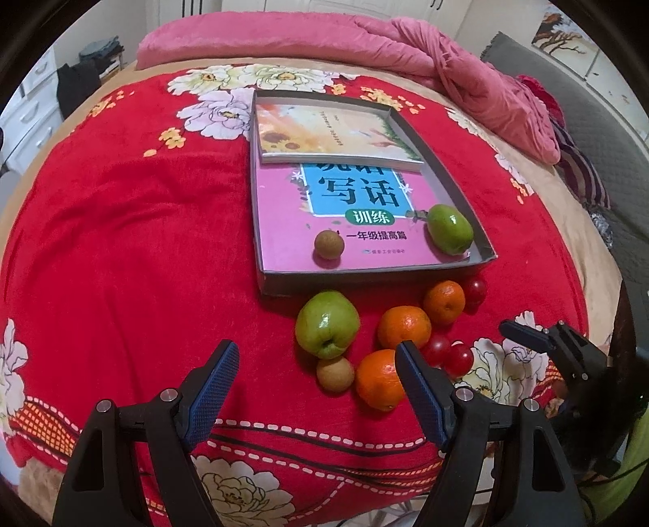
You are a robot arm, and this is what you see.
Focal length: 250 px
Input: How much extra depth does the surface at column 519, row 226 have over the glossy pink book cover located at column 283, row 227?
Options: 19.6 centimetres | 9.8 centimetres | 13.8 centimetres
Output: 9.8 centimetres
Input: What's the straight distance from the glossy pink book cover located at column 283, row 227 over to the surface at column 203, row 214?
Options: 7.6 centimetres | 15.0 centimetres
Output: 7.6 centimetres
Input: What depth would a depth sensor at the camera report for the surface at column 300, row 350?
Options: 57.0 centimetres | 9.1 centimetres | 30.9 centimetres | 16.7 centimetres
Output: 16.7 centimetres
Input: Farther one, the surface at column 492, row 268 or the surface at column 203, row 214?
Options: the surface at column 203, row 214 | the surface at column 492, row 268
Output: the surface at column 492, row 268
